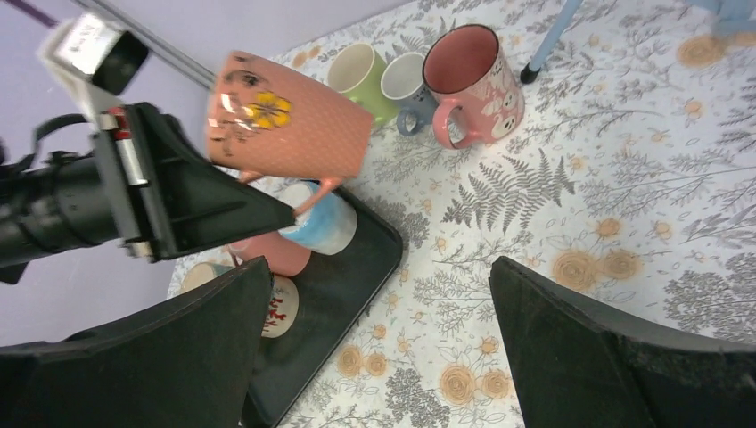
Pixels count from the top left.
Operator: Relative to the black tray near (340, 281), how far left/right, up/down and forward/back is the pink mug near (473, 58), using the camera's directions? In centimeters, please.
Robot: right by 16.4; up by 27.2; back by 10.5
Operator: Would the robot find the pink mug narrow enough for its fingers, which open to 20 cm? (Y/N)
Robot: Y.
